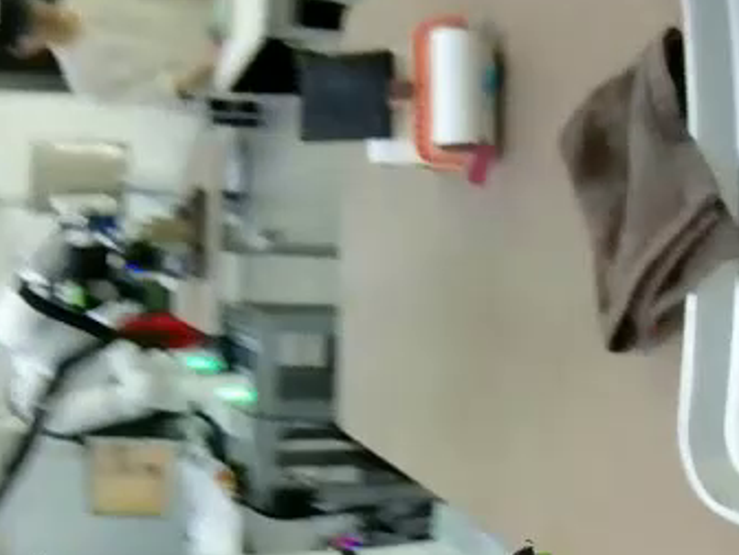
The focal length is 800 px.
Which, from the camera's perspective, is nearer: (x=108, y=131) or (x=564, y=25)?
(x=564, y=25)

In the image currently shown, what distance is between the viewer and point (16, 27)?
6.925ft

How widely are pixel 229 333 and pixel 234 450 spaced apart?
410mm

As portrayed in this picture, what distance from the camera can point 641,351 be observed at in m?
0.519

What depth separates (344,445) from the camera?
2.612 m

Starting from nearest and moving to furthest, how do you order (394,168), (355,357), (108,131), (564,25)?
(564,25), (394,168), (355,357), (108,131)

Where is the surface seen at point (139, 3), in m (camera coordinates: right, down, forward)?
(-0.655, -0.819, 2.222)

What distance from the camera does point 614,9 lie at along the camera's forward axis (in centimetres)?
54.7

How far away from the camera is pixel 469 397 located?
763mm

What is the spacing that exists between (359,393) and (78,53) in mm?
1622

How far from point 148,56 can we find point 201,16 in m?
0.193

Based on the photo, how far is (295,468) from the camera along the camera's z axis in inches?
97.08

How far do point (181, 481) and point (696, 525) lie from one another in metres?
2.960

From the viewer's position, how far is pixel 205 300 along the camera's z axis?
2.411 m

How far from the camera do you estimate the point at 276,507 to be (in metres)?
2.392

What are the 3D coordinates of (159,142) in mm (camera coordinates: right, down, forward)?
(-1423, -945, 5369)

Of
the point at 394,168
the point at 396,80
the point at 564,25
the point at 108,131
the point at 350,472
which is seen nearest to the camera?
the point at 564,25

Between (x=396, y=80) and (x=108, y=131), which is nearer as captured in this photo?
(x=396, y=80)

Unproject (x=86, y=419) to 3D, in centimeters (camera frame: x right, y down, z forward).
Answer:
(-83.1, 41.7, 225.5)

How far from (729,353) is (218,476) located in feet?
7.574

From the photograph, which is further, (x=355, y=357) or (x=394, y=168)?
(x=355, y=357)

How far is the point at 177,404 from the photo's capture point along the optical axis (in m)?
2.367

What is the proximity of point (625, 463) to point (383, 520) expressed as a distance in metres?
2.136
